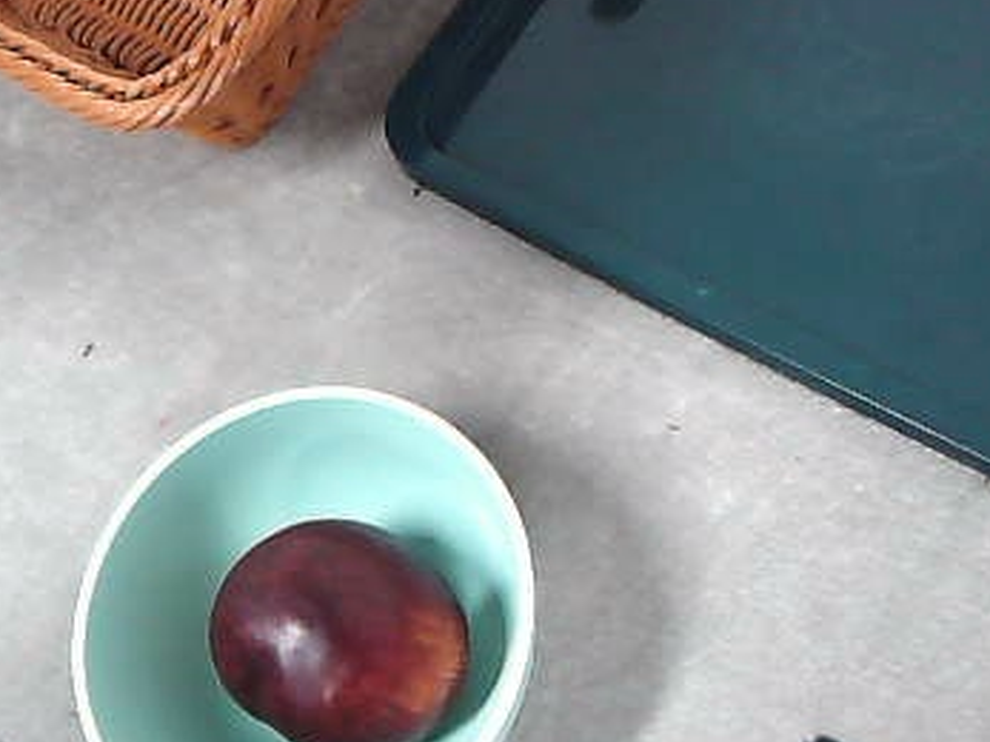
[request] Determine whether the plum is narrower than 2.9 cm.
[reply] no
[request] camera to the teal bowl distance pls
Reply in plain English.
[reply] Around 33.7 cm.
